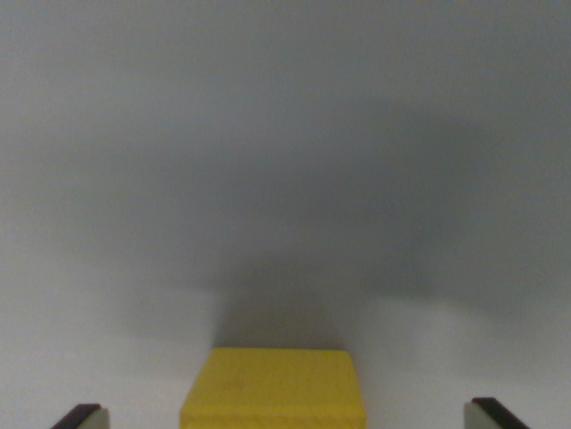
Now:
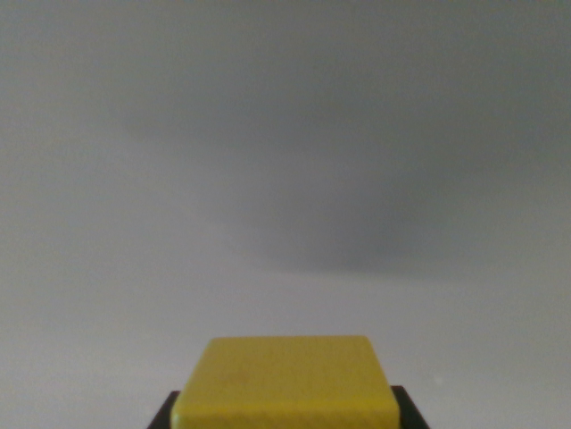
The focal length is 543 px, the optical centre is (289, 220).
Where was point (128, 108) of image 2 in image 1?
[45, 41]
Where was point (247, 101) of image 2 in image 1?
[211, 31]
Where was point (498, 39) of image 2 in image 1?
out of view
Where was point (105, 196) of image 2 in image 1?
[16, 164]
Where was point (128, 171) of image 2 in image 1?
[47, 129]
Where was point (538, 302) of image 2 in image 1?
out of view
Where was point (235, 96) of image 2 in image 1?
[195, 24]
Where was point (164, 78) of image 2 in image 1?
out of view
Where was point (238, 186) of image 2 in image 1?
[200, 150]
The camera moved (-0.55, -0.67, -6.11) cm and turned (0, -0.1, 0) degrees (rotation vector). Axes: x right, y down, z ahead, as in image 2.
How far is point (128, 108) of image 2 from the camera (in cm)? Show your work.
Same point in image 1: (45, 41)
Lens distortion: small
Corrected for the turn = (45, 41) rotated by (0, 0.1, 0) degrees = (46, 41)
Shift in x = 46 − 128 = -82 px
Pixels from centre = 46 − 289 = -243 px
Depth = (focal length × move right − pixels from centre × move ahead) ÷ shift = (543 × (-0.55) − (-243) × (-6.11)) ÷ (-82) = (-298.65 − 1484.73) ÷ (-82) = -1783.38 ÷ (-82) = 21.7 cm
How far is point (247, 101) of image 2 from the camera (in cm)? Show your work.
Same point in image 1: (211, 31)
Lens distortion: small
Corrected for the turn = (211, 31) rotated by (0, 0.1, 0) degrees = (212, 31)
Shift in y = 31 − 101 = -70 px
Pixels from centre = 31 − 220 = -189 px
Depth = (focal length × move down − pixels from centre × move ahead) ÷ shift = (543 × (-0.67) − (-189) × (-6.11)) ÷ (-70) = (-363.81 − 1154.79) ÷ (-70) = -1518.6 ÷ (-70) = 21.7 cm
